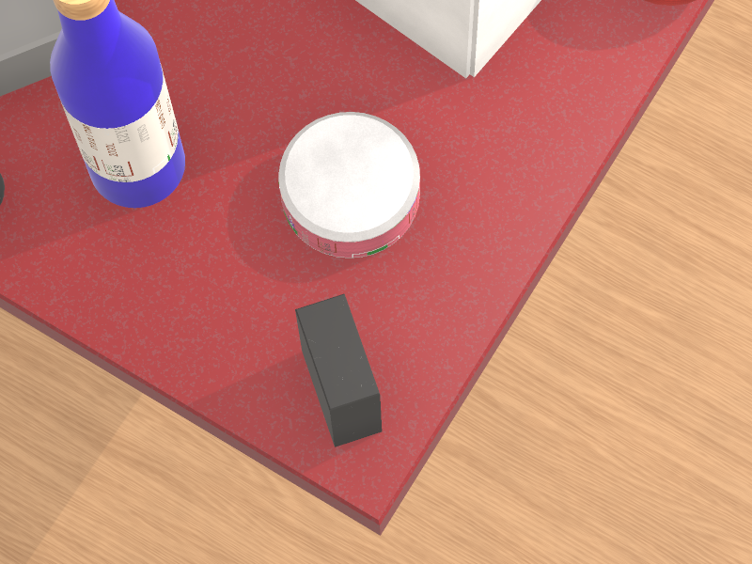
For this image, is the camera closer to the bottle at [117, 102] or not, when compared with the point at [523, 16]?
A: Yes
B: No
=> A
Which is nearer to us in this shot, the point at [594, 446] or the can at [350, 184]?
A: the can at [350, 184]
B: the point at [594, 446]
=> A
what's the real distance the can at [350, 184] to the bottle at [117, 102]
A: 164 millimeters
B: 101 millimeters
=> A
